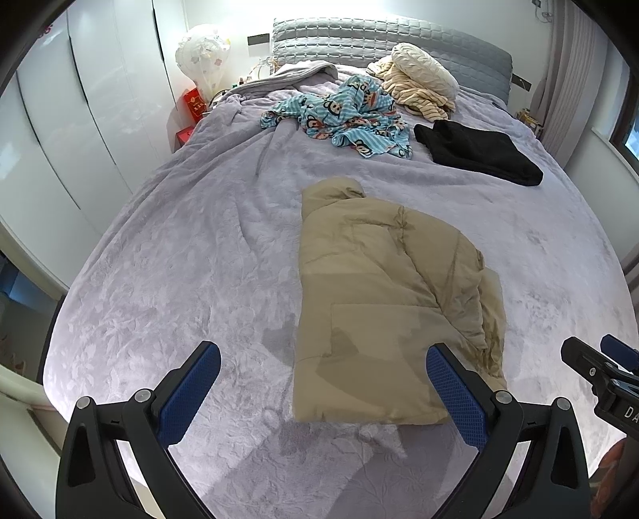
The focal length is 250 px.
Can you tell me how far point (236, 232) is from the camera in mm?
460

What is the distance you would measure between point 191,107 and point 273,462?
88.88 inches

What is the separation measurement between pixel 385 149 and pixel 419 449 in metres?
0.695

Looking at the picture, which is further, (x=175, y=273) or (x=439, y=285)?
(x=175, y=273)

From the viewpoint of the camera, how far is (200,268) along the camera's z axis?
1.388 ft

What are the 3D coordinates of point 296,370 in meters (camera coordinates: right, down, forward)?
(-0.026, 0.109, 0.256)

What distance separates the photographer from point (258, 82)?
2.963 feet

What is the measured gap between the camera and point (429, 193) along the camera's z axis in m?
0.541

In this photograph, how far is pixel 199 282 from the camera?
1.337ft

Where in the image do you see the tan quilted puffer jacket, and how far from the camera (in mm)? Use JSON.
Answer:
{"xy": [383, 311], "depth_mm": 260}

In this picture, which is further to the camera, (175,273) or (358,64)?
(358,64)

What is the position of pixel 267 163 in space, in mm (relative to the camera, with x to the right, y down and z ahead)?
(-141, -291, 605)

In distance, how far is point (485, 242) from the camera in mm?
455

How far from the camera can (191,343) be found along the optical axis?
1.109 feet

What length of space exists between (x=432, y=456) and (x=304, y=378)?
217 millimetres

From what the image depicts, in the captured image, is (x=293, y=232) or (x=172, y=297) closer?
(x=172, y=297)

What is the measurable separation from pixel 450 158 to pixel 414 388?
2.180 feet

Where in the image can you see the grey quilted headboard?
(359, 36)

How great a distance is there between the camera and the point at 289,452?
0.808 feet
